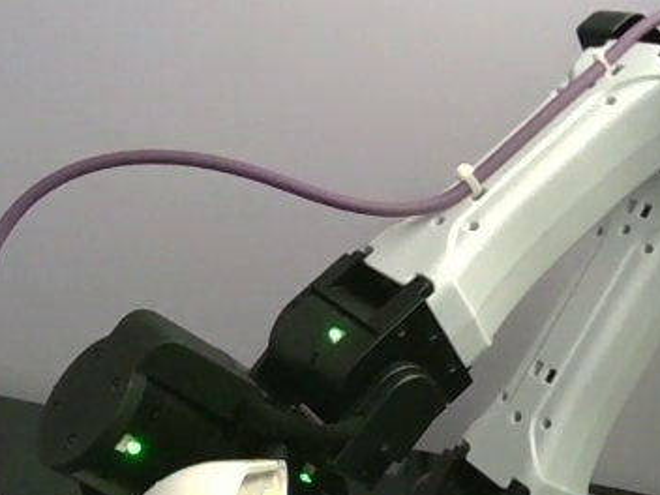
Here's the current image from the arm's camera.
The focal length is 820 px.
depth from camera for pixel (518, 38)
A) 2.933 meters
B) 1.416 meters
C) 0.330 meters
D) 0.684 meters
D
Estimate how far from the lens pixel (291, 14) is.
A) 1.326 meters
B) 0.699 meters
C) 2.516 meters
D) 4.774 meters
B
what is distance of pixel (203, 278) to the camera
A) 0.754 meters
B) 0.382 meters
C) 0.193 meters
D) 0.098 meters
A
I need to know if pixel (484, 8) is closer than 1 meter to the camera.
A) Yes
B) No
A
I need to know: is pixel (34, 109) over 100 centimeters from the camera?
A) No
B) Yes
A
